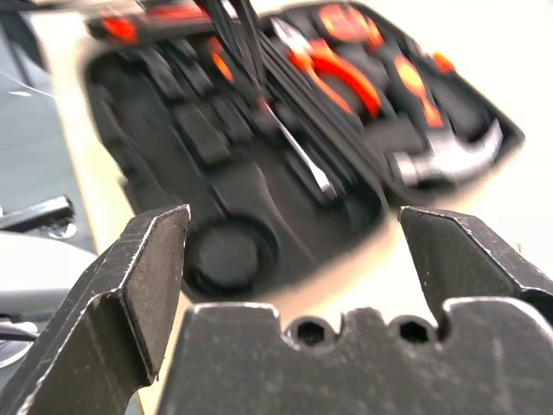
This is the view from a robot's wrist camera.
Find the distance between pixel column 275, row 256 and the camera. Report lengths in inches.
Roughly 7.7 inches.
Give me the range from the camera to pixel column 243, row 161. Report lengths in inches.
Roughly 9.6 inches.
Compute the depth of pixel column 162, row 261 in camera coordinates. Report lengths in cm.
Roughly 7.7 centimeters.
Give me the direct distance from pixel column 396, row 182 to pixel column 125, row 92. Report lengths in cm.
Roughly 22.1 centimeters.
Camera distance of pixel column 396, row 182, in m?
Roughly 0.232 meters.
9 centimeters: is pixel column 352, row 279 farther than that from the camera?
Yes.
